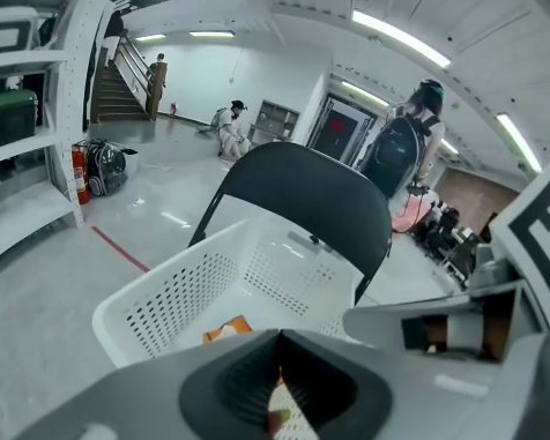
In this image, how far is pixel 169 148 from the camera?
6.886 ft

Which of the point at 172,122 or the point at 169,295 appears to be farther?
the point at 172,122

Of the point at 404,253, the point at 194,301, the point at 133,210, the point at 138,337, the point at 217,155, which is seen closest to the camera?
the point at 138,337

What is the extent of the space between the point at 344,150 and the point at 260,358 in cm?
703.9

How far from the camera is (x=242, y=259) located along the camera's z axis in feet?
1.386

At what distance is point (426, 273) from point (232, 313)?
10.450 ft

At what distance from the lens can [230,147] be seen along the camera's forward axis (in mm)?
3032

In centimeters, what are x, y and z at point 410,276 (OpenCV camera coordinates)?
(176.5, 68.8, 183.5)

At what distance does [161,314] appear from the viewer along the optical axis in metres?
0.209

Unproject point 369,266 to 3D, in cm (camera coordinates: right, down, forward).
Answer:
(21.2, 10.0, 35.3)

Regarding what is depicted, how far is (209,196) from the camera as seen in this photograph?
5.679 ft

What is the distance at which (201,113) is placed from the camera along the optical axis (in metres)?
3.918

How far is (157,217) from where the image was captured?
1.180 metres

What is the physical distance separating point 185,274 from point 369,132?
22.763 ft

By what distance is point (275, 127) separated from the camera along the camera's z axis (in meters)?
3.665

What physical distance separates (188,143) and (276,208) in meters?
2.632

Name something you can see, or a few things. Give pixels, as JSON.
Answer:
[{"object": "thin white packet", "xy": [295, 432]}]
